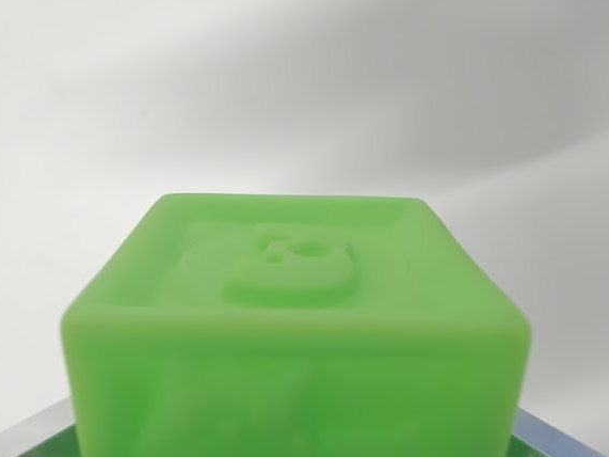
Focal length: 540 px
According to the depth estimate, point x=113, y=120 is 22.6 centimetres from the camera.
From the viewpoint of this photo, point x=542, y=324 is 25.4 centimetres away.
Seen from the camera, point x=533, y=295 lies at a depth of 24.9 centimetres.
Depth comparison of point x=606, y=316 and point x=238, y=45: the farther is point x=606, y=316.
